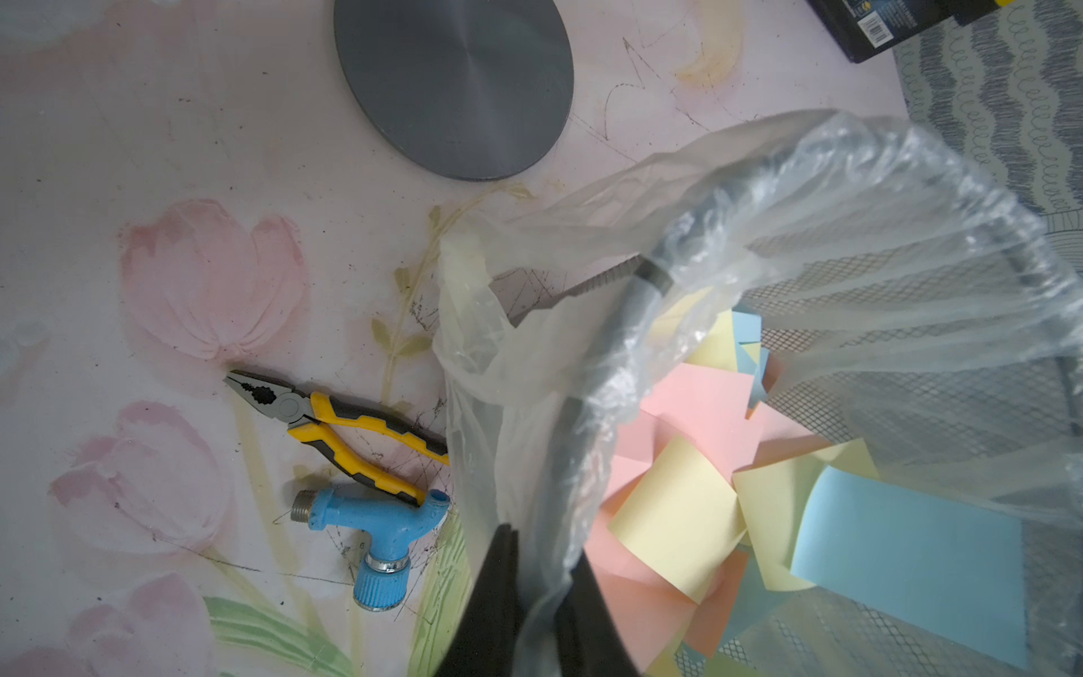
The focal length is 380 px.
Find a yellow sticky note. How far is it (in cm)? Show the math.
Pixel: (678, 523)
Edges: (650, 566), (721, 475)
Size in pixels = √((721 − 650)² + (566 − 475)²) = 115 px
Physical size ≈ 5.9 cm
Depth = focal length × physical size / size in pixels = 380 × 5.9 / 115 = 19.5 cm
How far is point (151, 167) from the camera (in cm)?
25.7
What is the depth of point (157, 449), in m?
0.26
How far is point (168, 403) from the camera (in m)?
0.26
